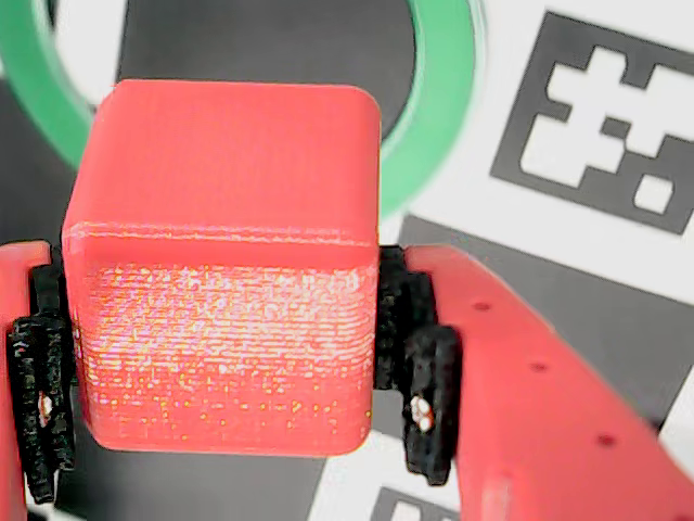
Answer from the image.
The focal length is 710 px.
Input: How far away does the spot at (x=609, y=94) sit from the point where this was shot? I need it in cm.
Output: 9.6 cm
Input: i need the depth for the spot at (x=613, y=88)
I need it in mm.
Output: 95 mm
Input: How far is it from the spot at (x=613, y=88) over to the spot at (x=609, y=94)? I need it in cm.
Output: 0.1 cm
